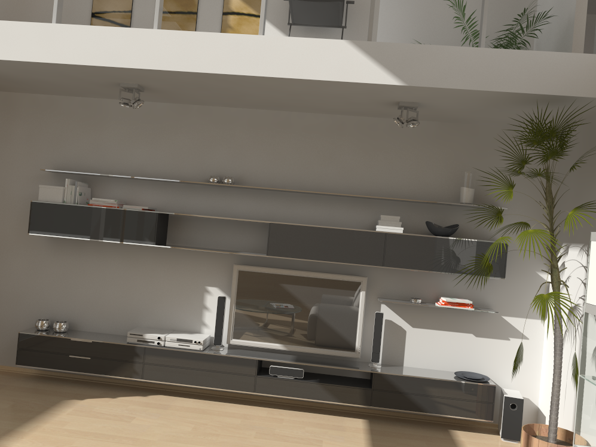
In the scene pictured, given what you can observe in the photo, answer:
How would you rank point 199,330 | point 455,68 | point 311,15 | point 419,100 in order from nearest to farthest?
point 455,68
point 419,100
point 311,15
point 199,330

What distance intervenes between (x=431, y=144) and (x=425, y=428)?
2504 millimetres

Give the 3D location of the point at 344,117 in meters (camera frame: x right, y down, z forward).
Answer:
(0.43, -0.98, 4.89)

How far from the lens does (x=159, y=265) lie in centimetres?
502

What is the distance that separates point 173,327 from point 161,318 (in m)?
0.14

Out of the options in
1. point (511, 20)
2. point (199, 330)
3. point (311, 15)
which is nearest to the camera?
point (311, 15)

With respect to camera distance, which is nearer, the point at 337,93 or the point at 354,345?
the point at 337,93

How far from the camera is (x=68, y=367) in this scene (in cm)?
476

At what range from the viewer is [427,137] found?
4828 mm

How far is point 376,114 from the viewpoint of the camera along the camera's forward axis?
4745 mm

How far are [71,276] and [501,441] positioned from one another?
4.15 m

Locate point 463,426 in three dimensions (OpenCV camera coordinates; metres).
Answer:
(1.47, 1.80, 4.72)

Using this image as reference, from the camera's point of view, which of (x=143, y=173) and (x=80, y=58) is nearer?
(x=80, y=58)

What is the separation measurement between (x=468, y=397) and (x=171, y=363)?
2.57 meters

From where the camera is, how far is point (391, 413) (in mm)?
4808

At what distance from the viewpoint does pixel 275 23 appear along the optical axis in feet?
16.3

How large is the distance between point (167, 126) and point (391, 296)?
2637mm

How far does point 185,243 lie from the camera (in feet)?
16.4

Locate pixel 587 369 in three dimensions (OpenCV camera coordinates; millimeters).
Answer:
(1704, 857, 3133)

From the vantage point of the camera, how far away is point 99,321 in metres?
5.06

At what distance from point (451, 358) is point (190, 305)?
96.2 inches

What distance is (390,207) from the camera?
4.85m

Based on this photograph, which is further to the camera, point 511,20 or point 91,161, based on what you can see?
point 511,20
